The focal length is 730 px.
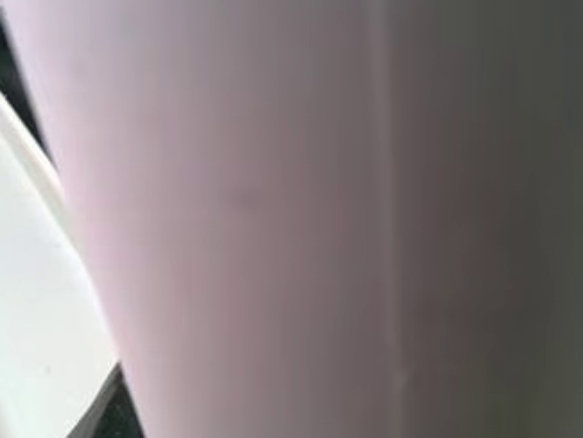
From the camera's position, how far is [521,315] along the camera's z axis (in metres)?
0.051

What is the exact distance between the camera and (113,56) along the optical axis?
0.049 m

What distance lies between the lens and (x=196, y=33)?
0.151 ft

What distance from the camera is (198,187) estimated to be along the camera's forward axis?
0.051 meters

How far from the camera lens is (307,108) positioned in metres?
0.046

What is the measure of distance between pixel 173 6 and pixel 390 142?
0.016 metres

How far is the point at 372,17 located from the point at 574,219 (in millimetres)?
20

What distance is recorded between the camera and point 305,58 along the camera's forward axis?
4.5 cm

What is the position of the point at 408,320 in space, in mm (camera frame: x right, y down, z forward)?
(8, 7, 52)

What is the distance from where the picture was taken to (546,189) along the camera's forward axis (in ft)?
0.156

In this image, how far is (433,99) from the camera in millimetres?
45

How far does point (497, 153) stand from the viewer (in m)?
0.046

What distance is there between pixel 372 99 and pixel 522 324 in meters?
0.020

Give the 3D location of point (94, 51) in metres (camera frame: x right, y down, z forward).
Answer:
(-0.013, -0.011, 0.049)

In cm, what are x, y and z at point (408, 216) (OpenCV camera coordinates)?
(0.8, 0.0, 4.8)

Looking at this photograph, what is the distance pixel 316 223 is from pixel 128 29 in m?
0.018
